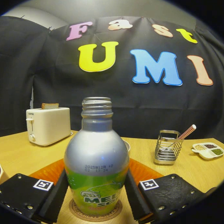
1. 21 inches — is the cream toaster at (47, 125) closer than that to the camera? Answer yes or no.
Yes.
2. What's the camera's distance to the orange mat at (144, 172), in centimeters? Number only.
9.5
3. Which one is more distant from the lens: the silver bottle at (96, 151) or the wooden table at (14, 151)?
wooden table
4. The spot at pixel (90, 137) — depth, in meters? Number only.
0.087
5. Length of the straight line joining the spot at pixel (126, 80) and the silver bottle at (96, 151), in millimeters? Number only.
595
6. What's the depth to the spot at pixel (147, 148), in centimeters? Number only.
39.4
